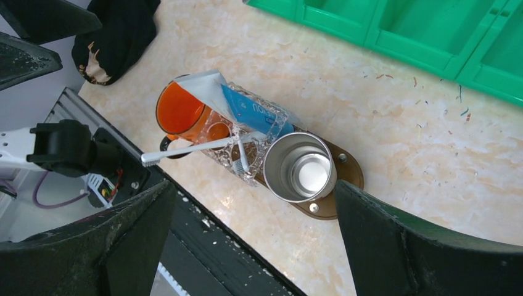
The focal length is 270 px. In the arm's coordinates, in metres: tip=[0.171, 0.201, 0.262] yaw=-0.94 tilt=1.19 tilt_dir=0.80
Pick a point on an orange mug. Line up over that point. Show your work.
Orange mug: pixel (182, 112)
Spot straight below the gripper: (324, 211)
Gap right in the image: about -0.204 m
Gap up in the image: about 0.153 m
Image right, in the arm's axes = (cos(yaw), sin(yaw)) = (cos(-0.94), sin(-0.94)) = (0.590, -0.808)
Image up, in the arm's axes = (-sin(yaw), cos(yaw)) = (0.808, 0.590)
Move = gap right * image right + gap up * image up = -0.204 * (0.590, -0.808) + 0.153 * (0.808, 0.590) = (0.003, 0.255) m
New position = tip + move = (0.171, 0.201) + (0.003, 0.255) = (0.174, 0.456) m
Length of the move = sqrt(0.003^2 + 0.255^2) = 0.255 m
Already lined up (within 0.02 m)? 0.255 >= 0.02, so no
